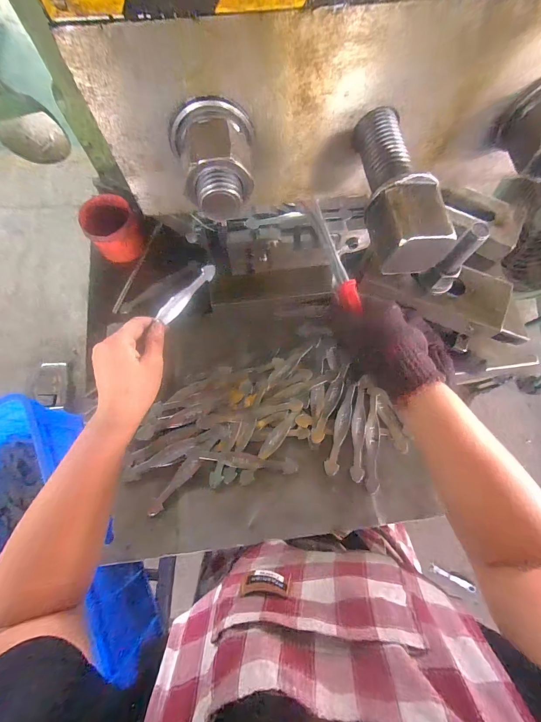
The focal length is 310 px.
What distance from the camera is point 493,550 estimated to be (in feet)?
0.95

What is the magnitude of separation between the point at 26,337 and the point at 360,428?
1.55 meters

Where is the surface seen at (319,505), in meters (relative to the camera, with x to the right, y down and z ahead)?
(0.064, 0.187, 0.399)

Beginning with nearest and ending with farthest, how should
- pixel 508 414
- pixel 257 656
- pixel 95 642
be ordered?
pixel 257 656 < pixel 95 642 < pixel 508 414

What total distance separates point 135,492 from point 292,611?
264 millimetres

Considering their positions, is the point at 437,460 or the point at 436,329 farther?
the point at 436,329

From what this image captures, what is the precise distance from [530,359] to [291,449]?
1303 mm

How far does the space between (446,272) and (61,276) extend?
5.325ft

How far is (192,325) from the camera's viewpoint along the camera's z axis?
47.2 cm

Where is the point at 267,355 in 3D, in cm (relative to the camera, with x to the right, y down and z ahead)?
(-0.4, -0.9, 47.1)

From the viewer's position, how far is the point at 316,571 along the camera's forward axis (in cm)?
28.0

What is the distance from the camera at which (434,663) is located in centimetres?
19.5

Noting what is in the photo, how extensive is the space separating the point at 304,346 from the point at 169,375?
8.20 inches

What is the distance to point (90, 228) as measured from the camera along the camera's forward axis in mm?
455

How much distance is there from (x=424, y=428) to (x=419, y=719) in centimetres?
20.7

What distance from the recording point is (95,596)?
0.44 meters

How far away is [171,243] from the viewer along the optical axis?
1.784 feet

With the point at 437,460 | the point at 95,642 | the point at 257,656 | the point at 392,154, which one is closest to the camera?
the point at 392,154

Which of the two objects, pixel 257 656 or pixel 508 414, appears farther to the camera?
pixel 508 414

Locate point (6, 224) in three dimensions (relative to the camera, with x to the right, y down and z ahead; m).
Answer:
(-1.268, -0.656, 1.484)

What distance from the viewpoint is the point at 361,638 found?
21.0 centimetres

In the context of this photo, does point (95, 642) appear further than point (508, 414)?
No

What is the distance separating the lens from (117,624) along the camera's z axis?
449mm
